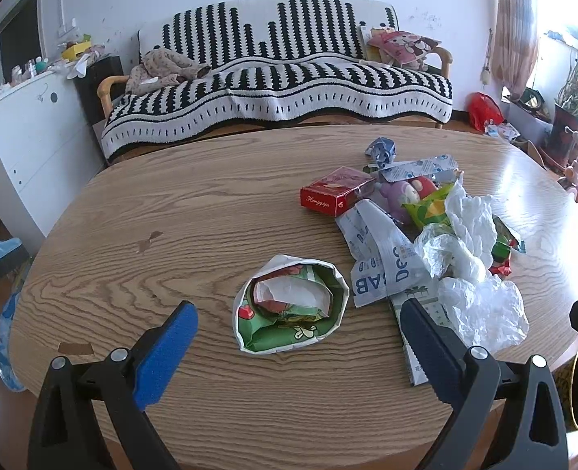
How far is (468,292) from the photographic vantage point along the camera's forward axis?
157 millimetres

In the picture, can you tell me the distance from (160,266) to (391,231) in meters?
0.246

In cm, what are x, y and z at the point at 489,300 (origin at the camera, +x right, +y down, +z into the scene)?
(16.6, 5.6, 15.3)

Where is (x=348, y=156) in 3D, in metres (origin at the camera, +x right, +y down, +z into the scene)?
(0.099, -0.132, 0.397)

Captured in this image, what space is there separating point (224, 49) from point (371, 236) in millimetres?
1411

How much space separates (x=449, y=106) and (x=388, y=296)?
1198 mm

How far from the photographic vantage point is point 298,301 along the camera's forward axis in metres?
0.181

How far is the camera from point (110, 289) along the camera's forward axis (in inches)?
9.38

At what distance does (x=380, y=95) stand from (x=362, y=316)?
0.978 metres

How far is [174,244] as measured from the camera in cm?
28.3

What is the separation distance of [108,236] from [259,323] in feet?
0.933

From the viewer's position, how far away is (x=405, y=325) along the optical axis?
0.327 ft

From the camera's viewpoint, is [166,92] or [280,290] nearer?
[280,290]

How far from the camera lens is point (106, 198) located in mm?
377

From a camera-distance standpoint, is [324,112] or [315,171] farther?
[324,112]

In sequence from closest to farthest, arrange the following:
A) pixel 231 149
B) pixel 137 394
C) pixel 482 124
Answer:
pixel 137 394 → pixel 231 149 → pixel 482 124

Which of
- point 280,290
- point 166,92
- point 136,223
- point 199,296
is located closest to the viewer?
point 280,290

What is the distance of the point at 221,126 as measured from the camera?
0.895m

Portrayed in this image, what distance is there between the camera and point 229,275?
0.247 m

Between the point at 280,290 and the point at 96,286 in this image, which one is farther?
the point at 96,286

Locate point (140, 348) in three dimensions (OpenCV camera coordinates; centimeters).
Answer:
(-5.3, 4.0, 7.0)

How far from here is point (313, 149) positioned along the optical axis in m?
0.420

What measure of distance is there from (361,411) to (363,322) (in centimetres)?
7.9
